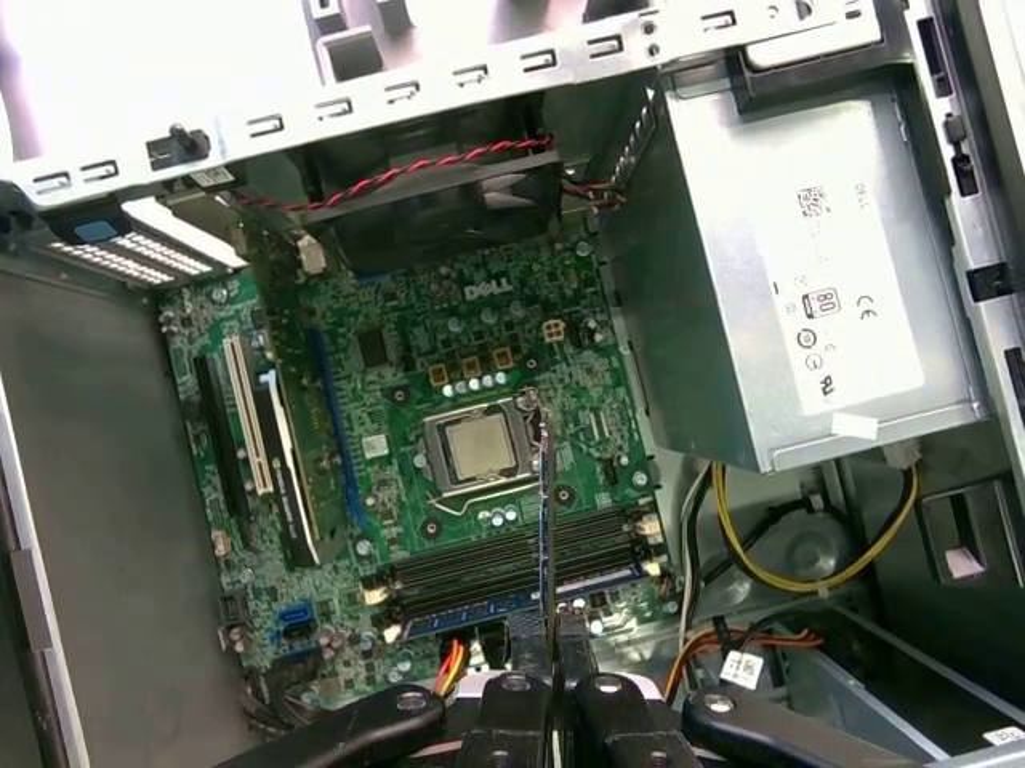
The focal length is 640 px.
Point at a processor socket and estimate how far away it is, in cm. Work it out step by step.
Pixel: (478, 447)
Edges: (427, 459), (529, 436)
Span in pixels = √((529 - 427)² + (459 - 436)²) = 105 px
Actual span ≈ 5.7 cm
Distance from the camera = focal length · actual span / span in pixels = 640 · 5.7 / 105 = 34.7 cm
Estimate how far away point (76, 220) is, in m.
0.219
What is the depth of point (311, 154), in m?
0.209
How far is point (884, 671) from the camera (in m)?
0.286
